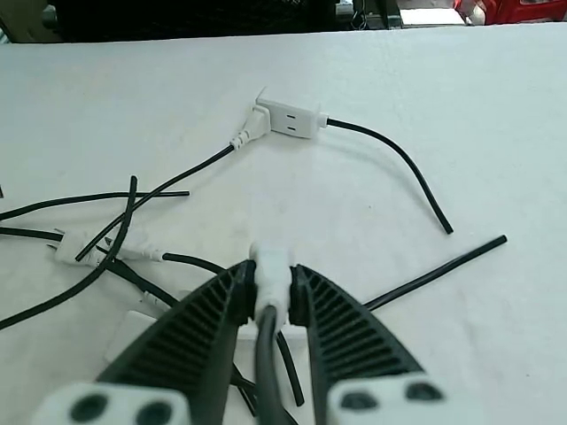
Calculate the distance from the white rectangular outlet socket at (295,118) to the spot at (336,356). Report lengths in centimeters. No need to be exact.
Approx. 22 cm
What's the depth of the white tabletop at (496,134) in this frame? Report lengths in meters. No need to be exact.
Approx. 0.31 m
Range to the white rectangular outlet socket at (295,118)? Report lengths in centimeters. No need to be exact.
Approx. 29 cm
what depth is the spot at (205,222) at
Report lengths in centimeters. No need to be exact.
Approx. 27 cm
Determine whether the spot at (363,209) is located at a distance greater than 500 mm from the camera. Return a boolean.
False
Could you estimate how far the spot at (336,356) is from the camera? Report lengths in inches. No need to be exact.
Approx. 4 in
